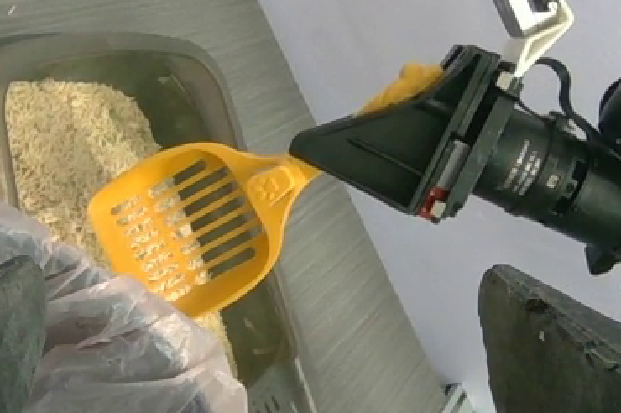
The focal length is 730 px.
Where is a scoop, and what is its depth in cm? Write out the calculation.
Pixel: (190, 220)
Edge pixels: (121, 175), (278, 255)
Span in pixels = √((278 − 121)² + (255 − 175)²) = 176 px
Real span ≈ 10.8 cm
Distance from the camera = focal length × real span ÷ span in pixels = 730 × 10.8 ÷ 176 = 44.8 cm
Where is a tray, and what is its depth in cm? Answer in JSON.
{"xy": [64, 52], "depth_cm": 44.8}
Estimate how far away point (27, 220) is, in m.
0.220
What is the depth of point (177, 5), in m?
0.729
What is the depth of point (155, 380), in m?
0.232
